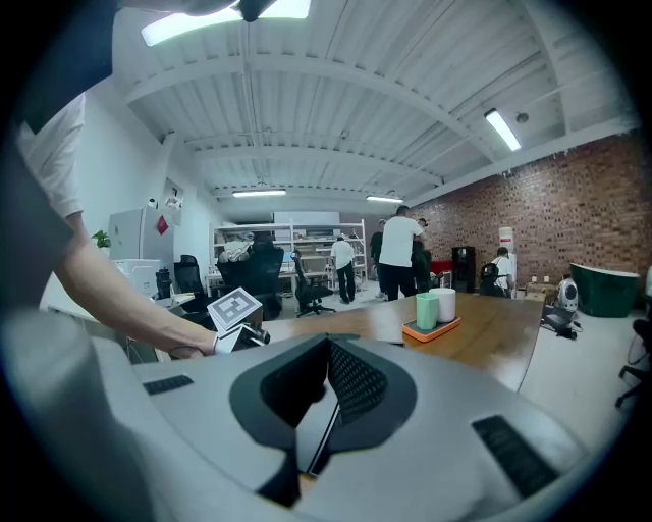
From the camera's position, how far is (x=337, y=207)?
13.425 ft

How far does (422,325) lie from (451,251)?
12.933 feet

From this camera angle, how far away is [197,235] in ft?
8.06

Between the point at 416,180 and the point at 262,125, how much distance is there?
3.64 meters

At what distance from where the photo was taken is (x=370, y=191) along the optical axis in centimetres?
413.5

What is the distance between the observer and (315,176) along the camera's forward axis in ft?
10.83

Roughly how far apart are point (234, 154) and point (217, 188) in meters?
1.63

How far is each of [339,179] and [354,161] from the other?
89.5cm

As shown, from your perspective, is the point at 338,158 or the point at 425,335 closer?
the point at 425,335

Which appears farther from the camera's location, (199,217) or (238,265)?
(199,217)

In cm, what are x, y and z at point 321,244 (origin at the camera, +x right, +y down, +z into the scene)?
(-11.1, -36.3, 388.8)

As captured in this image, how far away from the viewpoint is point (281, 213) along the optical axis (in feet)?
12.54

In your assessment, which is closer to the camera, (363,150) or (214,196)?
(363,150)

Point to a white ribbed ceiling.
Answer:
(305, 111)

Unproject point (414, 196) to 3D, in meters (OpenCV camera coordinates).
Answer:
(2.570, -1.811, 3.945)

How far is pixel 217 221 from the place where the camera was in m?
3.50

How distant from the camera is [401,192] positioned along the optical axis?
4101 mm

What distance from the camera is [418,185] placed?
141.55 inches
